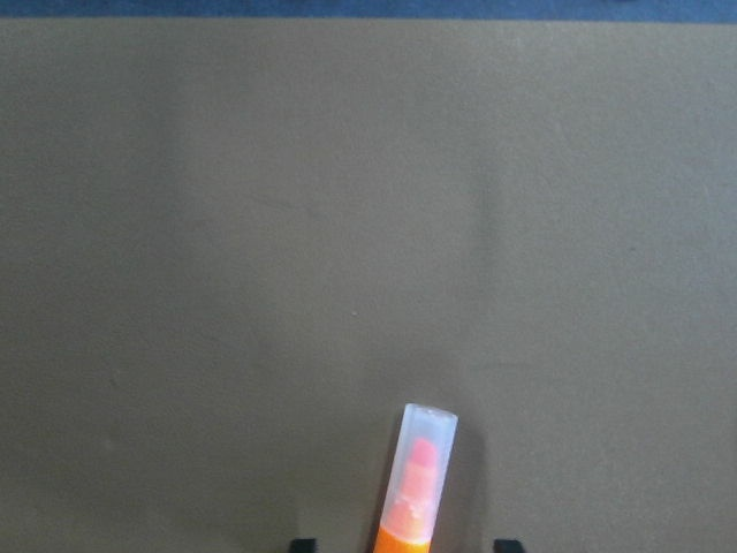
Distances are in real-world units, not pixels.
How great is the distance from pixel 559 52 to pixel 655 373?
10.6 centimetres

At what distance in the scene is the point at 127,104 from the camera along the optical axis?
16.6 cm

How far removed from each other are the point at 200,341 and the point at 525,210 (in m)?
0.108

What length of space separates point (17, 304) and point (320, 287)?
0.092 metres

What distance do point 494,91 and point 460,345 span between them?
0.264 ft

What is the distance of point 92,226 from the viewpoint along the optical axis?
0.164m

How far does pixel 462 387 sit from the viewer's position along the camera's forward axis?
16.5cm

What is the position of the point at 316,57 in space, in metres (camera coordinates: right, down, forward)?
(-0.017, -0.070, 0.169)

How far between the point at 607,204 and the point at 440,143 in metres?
0.056

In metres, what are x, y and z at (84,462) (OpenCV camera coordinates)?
(-0.085, 0.055, 0.160)

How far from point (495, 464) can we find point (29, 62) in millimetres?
191

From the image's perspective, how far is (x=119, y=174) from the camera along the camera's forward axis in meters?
0.165

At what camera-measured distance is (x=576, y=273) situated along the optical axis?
0.167 meters

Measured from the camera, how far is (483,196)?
168 millimetres

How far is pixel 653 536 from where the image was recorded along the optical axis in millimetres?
164

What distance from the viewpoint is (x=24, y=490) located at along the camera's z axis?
0.523 feet

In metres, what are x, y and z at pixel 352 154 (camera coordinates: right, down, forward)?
(-0.005, -0.039, 0.167)

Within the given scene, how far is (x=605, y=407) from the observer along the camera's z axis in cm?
16.5
